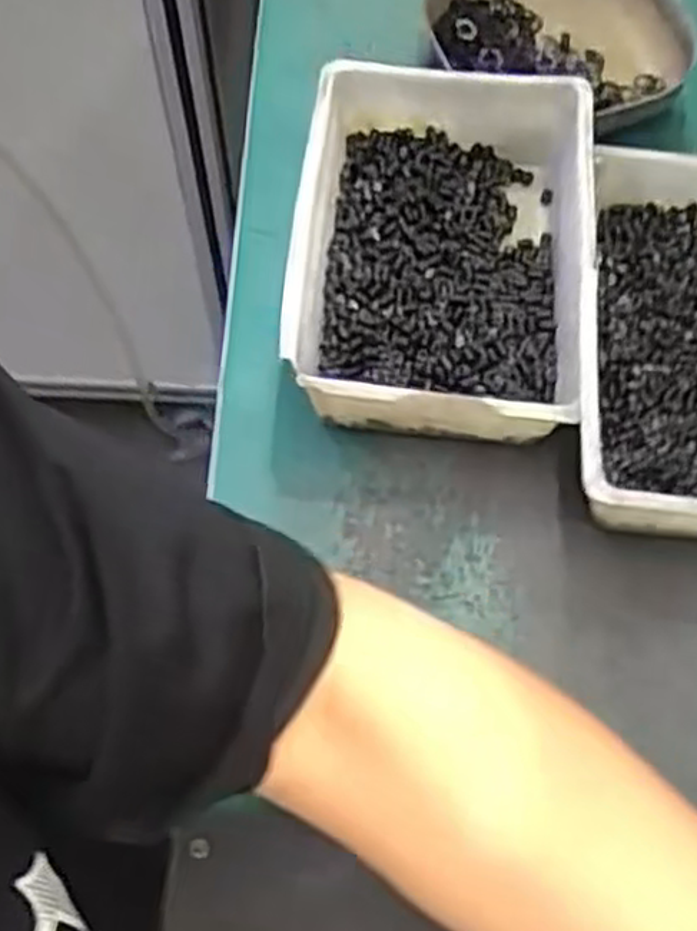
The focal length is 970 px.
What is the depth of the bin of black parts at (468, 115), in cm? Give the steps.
Endpoints: (435, 72), (435, 434)
Physical size ~ 18.2 cm
Size in the image = 434 - 72 = 362 px
Depth = focal length * physical size / size in the image = 970 * 18.2 / 362 = 48.8 cm
